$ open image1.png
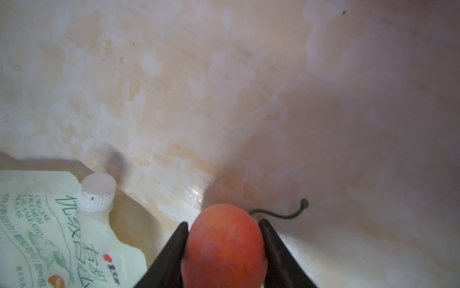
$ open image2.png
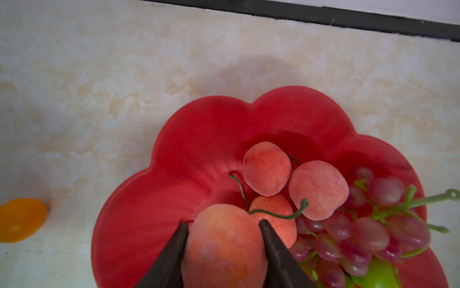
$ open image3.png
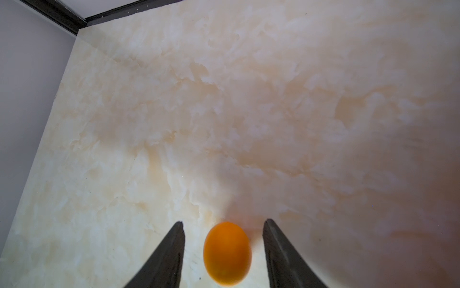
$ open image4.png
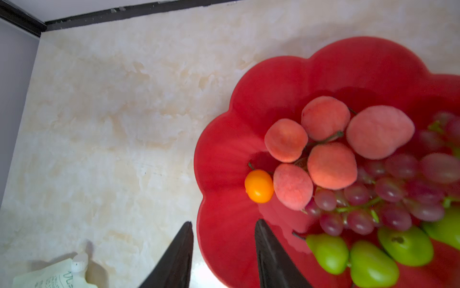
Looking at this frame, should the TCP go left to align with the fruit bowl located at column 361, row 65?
No.
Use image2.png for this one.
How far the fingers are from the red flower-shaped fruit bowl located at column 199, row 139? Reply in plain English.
roughly 2.6 inches
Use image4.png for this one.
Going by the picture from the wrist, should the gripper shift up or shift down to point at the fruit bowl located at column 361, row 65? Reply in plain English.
Shift up, then it points at the fruit bowl located at column 361, row 65.
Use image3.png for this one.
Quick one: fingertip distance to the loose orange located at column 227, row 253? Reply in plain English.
That's about 0.7 inches.
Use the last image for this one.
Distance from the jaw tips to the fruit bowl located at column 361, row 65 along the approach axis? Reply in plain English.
3.7 inches from the fingertips.
